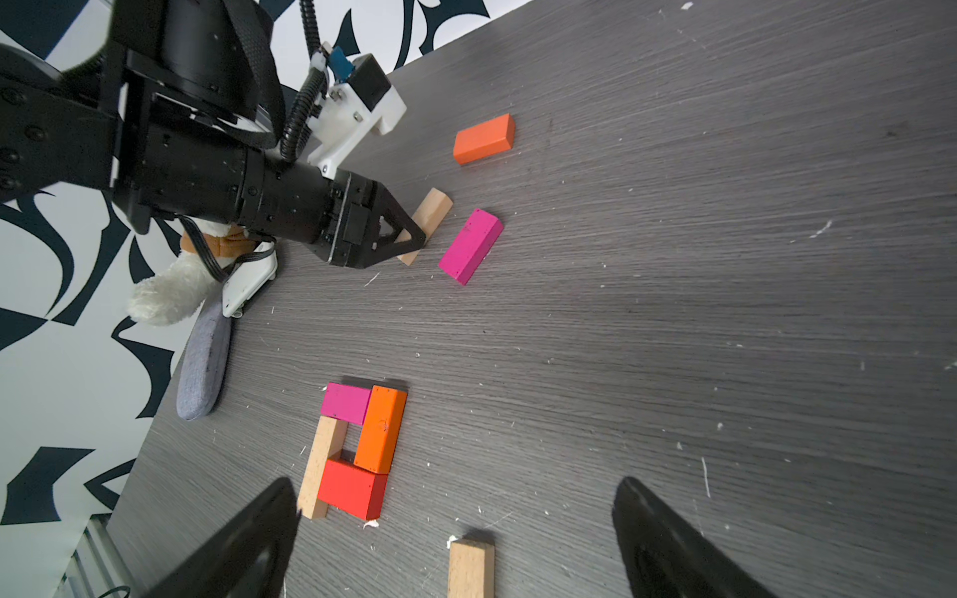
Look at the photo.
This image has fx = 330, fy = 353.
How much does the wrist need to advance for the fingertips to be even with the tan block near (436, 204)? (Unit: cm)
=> Roughly 26.6 cm ahead of the tips.
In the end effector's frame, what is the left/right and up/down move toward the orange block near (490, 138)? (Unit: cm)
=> Move 2.5 cm to the right and 7.5 cm up.
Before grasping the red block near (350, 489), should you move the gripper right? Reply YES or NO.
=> NO
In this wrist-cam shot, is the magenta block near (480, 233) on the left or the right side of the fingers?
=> I'm going with right.
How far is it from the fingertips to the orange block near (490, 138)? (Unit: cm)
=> Around 30.0 cm to the orange block near (490, 138).
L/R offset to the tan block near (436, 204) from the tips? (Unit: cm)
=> Best guess: 2.7 cm to the left.
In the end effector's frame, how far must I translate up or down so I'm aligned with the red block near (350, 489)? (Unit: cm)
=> The gripper's vertical error to the red block near (350, 489), expressed in its own frame, is 15.4 cm down.
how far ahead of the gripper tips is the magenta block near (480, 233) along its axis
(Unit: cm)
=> That'd be 21.6 cm.
